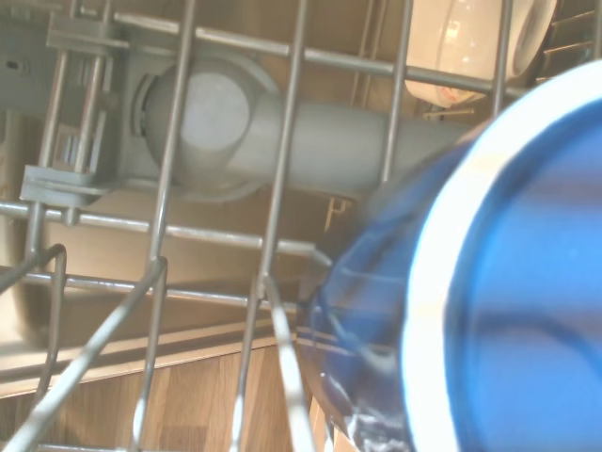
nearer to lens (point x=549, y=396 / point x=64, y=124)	point x=549, y=396
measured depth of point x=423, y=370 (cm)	7
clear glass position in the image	clear glass not visible
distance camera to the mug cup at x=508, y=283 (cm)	8
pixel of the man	not in frame
